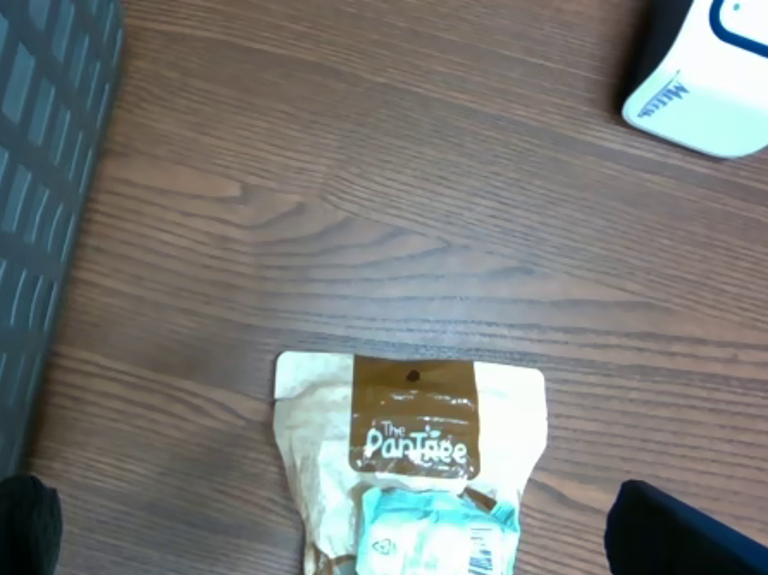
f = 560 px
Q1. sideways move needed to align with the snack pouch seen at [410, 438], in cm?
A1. right: 4.7cm

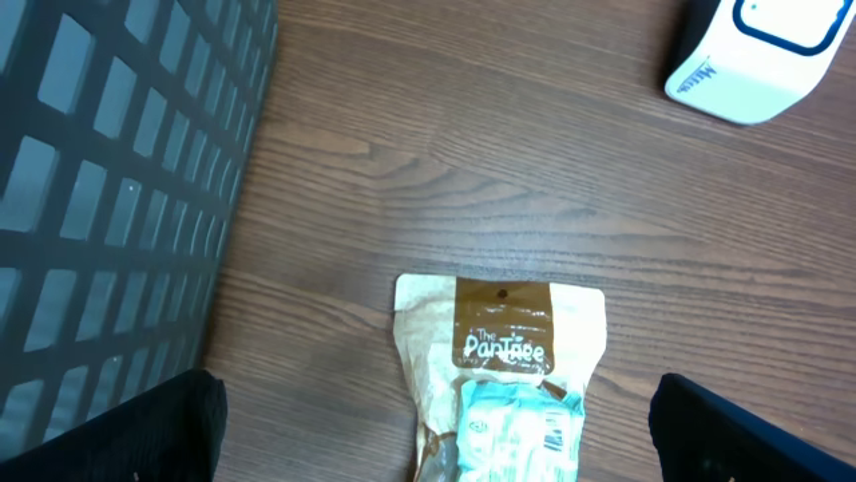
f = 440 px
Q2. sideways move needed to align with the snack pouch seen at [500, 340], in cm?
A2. right: 4.9cm

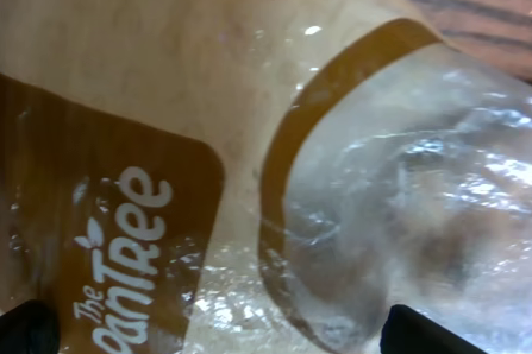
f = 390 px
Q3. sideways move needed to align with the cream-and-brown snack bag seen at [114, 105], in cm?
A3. left: 2.0cm

